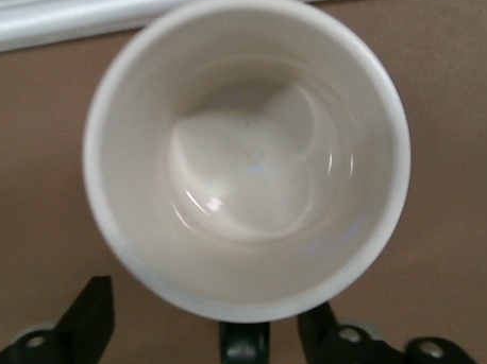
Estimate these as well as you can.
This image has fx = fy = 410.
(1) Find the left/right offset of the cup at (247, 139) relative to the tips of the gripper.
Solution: right: 1.9 cm
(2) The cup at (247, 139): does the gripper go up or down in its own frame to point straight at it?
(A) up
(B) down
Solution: A
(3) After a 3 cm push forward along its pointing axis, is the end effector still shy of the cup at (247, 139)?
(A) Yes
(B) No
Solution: A
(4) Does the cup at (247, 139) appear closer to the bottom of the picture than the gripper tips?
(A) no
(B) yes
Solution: A
